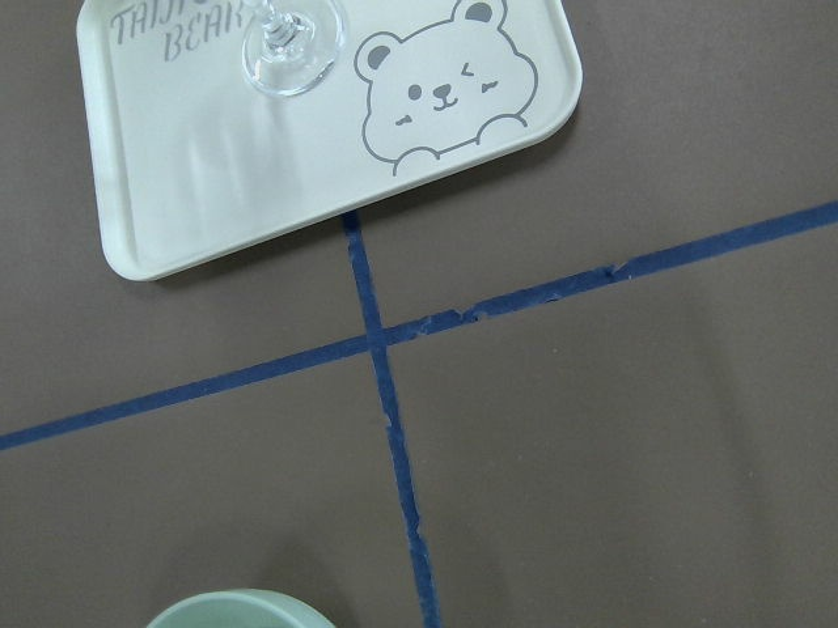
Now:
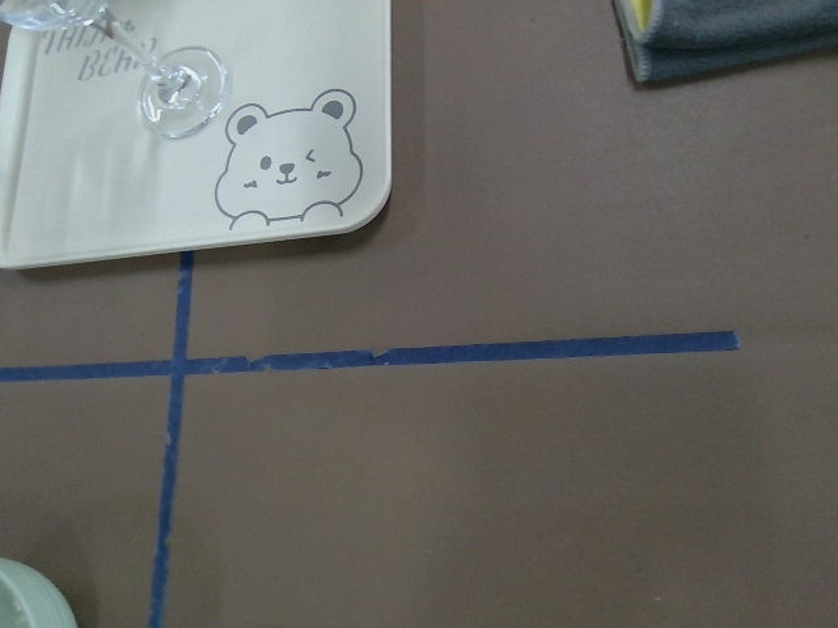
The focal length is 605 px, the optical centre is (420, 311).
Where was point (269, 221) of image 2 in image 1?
[438, 155]
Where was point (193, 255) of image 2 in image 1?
[356, 215]
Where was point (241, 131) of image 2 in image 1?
[374, 65]
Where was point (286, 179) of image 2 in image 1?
[444, 104]
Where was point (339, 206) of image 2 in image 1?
[519, 116]
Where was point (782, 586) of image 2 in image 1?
out of view
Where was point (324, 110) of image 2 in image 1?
[468, 16]
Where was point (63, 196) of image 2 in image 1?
[186, 189]
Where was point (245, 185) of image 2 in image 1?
[397, 122]
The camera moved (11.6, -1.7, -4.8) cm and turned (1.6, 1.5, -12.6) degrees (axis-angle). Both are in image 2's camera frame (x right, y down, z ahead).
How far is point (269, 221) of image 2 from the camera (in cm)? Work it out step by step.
Same point in image 1: (438, 155)
Lens distortion: small
Without the rotation = (438, 155) rotated by (-1.6, -1.5, 12.6) degrees = (454, 179)
Disparity in x = 454 − 269 = 185 px
Pixels from centre = 454 − 420 = 34 px
Depth = (focal length × move right − pixels from centre × move ahead) / disparity = (605 × 11.6 − 34 × (-4.8)) / 185 = (7018 − (-163.2)) / 185 = 7181.2 / 185 = 38.8 cm
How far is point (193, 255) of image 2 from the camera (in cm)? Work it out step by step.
Same point in image 1: (356, 215)
Lens distortion: small
Without the rotation = (356, 215) rotated by (-1.6, -1.5, 12.6) degrees = (361, 219)
Disparity in x = 361 − 193 = 168 px
Pixels from centre = 361 − 420 = -59 px
Depth = (focal length × move right − pixels from centre × move ahead) / disparity = (605 × 11.6 − (-59) × (-4.8)) / 168 = (7018 − 283.2) / 168 = 6734.8 / 168 = 40.1 cm
